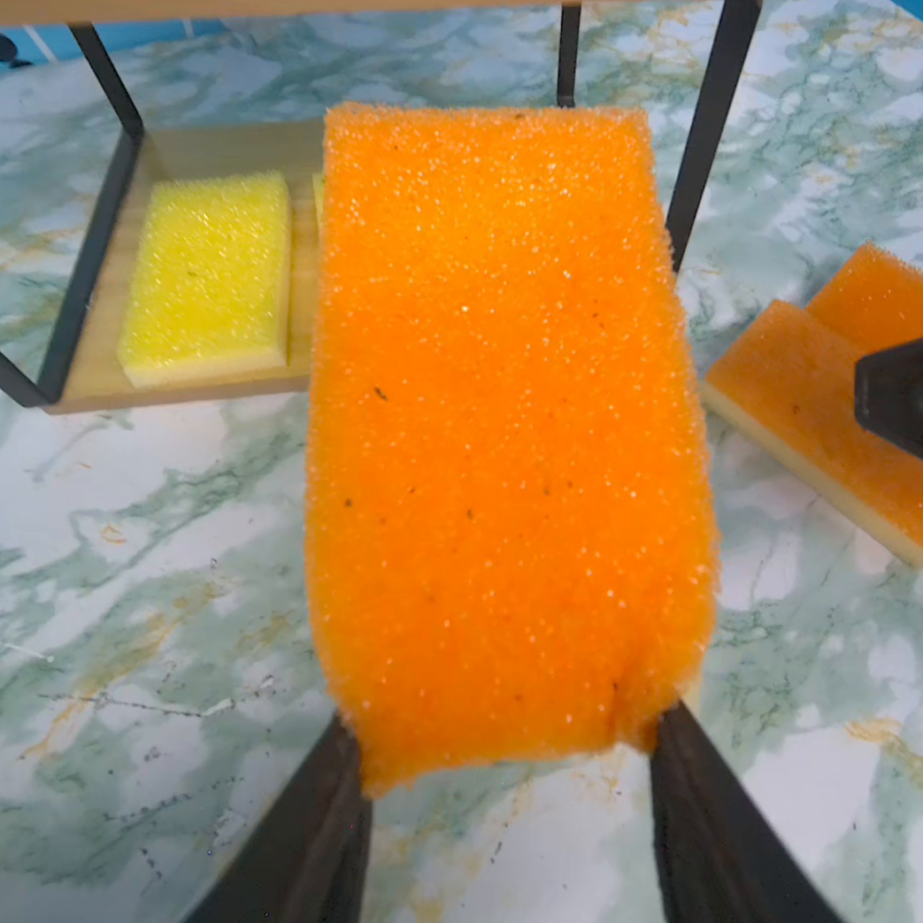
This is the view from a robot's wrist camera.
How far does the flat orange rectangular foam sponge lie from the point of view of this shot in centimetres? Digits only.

9.9

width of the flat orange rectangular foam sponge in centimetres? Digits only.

6.7

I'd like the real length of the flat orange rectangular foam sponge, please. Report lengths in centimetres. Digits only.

11.3

